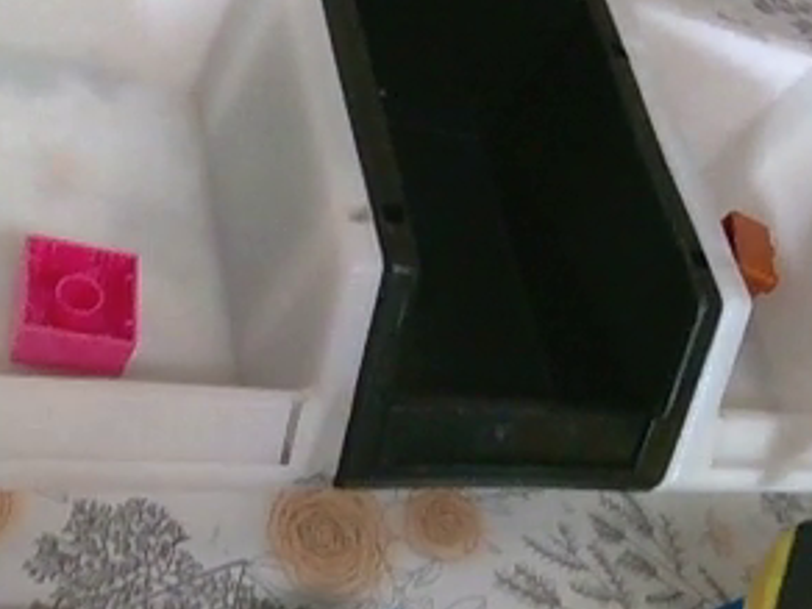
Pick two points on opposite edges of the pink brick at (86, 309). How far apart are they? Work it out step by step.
Real size ≈ 3.2 cm
Opposite edges: (19, 302), (138, 315)
Size in pixels = √((138 − 19)² + (315 − 302)²) = 120 px
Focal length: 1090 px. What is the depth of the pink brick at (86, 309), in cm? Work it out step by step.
Distance = focal length × real size ÷ size in pixels = 1090 × 3.2 ÷ 120 = 29.1 cm
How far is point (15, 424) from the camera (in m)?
0.259
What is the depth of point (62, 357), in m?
0.300
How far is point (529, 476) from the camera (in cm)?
33.6
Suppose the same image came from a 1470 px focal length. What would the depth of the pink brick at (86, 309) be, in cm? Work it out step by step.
Distance = focal length × real size ÷ size in pixels = 1470 × 3.2 ÷ 120 = 39.2 cm
